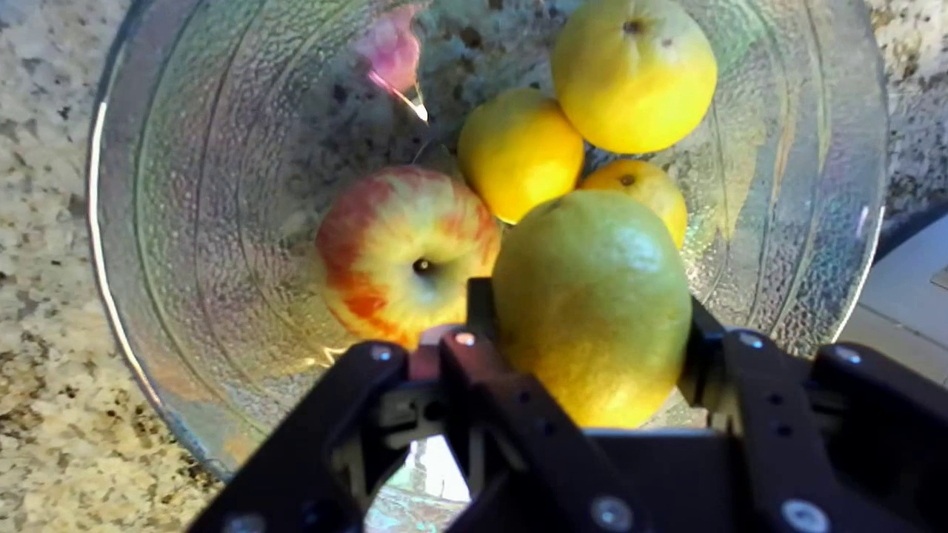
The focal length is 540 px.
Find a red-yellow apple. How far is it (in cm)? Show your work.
Position in the image: (408, 252)
Edges: (353, 334), (449, 175)
Size in the image = √((449 - 353)² + (334 - 175)²) = 186 px
True size ≈ 7.8 cm
Depth = focal length × true size / size in the image = 540 × 7.8 / 186 = 22.6 cm
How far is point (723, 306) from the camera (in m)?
0.286
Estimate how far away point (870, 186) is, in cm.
25.1
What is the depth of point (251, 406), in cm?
22.9
